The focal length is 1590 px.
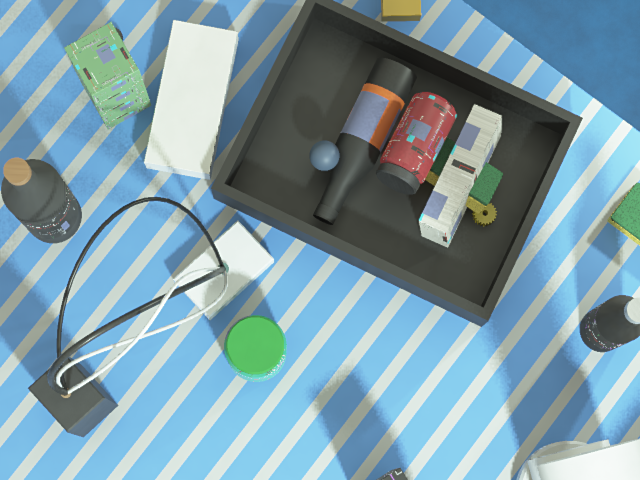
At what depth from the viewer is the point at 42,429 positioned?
209.5 centimetres

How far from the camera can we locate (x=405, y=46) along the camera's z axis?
83.43 inches

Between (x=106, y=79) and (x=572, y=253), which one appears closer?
(x=106, y=79)

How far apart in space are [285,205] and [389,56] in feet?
0.828

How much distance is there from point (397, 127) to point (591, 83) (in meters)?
1.007

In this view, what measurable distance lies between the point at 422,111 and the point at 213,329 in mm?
401

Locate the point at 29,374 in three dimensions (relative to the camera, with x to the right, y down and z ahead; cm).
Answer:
(-38.5, 17.8, 210.6)

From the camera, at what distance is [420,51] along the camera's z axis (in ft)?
6.924

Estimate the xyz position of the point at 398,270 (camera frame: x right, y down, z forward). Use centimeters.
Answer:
(10.2, 4.0, 206.3)

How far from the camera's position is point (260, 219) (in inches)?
83.88

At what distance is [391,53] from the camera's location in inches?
85.76

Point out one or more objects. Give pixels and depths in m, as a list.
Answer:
- box (460,175): 2.065 m
- gear (487,218): 2.131 m

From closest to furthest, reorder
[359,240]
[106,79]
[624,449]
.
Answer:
[624,449], [106,79], [359,240]

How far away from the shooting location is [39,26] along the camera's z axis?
7.161ft

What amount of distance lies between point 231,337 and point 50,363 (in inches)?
10.47

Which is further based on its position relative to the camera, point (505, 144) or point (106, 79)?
point (505, 144)

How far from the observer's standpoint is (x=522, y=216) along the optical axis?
2.151 m

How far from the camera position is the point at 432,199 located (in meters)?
2.062
